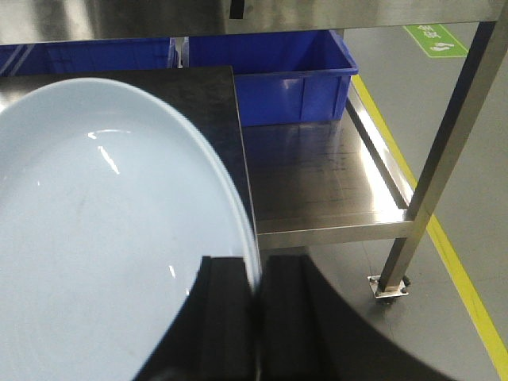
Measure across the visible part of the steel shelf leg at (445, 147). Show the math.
True span ≈ 4.9 cm
Endpoints: (434, 143), (459, 153)
Span in the image = √((459 − 434)² + (153 − 143)²) = 27 px
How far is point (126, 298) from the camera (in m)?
0.18
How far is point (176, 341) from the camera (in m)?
0.08
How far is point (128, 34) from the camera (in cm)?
52.2
